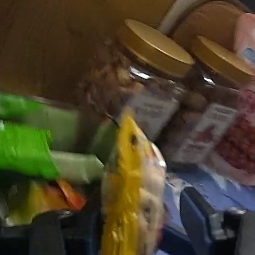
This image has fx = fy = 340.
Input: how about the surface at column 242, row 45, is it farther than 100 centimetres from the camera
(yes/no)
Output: No.
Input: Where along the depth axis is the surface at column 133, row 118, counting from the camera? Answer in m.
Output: 0.37
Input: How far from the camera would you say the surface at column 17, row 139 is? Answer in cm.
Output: 24
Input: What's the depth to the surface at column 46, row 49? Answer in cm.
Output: 38
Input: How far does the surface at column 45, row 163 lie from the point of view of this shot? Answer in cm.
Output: 23
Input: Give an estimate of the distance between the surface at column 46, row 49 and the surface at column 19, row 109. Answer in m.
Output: 0.13
